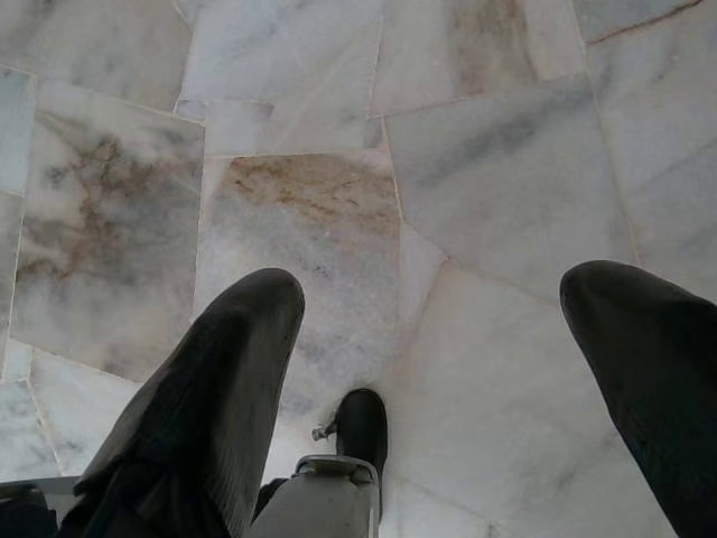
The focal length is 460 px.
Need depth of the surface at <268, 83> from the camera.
72.4 centimetres.

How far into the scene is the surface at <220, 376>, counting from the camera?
6.3 centimetres.

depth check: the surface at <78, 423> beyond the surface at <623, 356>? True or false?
True.

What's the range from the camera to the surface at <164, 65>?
75.0 centimetres.

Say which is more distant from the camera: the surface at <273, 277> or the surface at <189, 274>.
The surface at <189, 274>.

